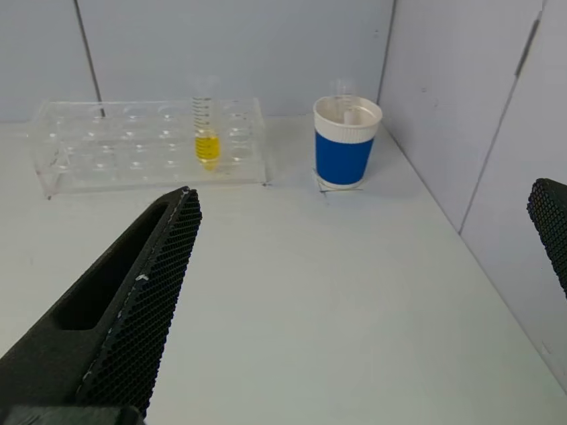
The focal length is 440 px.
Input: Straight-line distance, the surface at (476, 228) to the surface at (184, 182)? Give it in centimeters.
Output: Approx. 32.4 cm.
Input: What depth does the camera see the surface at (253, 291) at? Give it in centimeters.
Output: Approx. 39.2 cm.
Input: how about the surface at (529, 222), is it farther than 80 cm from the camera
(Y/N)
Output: N.
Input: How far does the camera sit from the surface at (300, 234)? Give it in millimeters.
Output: Approx. 452 mm.
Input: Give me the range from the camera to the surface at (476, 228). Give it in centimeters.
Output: Approx. 42.8 cm.
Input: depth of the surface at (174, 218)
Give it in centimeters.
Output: Approx. 11.0 cm.
